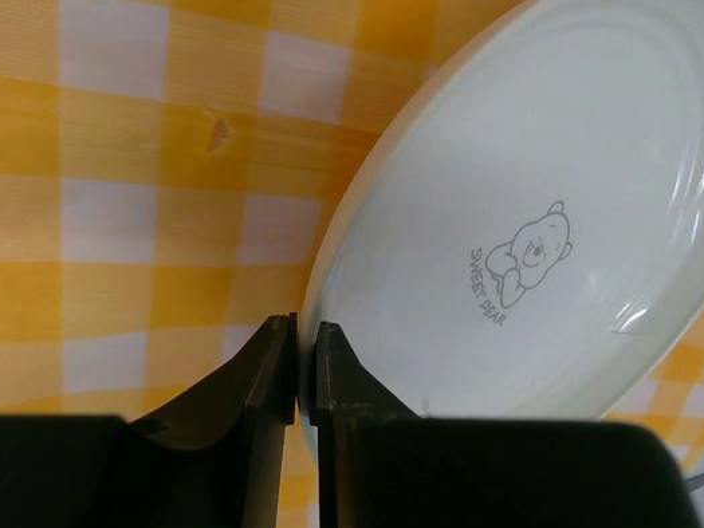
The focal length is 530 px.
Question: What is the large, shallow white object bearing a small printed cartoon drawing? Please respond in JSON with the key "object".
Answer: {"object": "plate"}

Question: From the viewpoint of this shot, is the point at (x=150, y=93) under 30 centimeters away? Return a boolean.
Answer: True

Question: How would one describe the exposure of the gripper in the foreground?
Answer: Very dark, nearly black

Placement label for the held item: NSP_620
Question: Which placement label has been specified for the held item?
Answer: NSP_620

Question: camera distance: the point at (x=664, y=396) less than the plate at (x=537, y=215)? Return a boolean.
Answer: False

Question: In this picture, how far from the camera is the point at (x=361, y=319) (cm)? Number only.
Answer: 16.4

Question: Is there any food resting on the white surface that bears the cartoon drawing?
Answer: No, there is no food on it.

